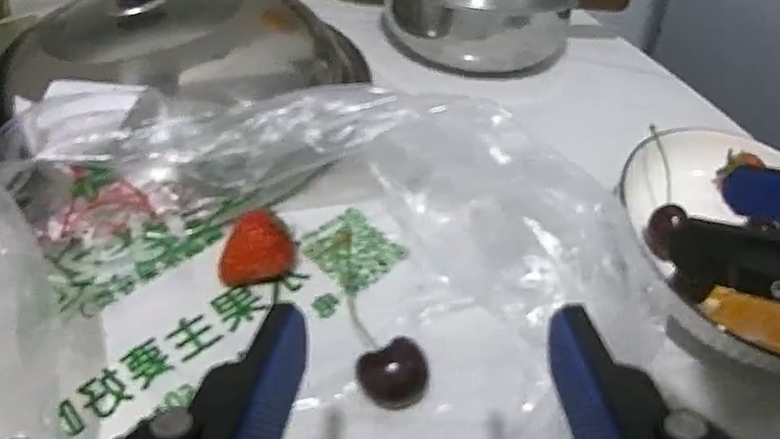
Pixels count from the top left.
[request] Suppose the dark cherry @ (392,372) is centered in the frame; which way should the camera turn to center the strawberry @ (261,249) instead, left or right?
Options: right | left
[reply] left
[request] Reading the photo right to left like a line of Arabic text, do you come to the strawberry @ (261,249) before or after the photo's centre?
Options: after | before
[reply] after
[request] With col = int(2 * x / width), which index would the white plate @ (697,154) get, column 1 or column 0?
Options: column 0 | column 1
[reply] column 1
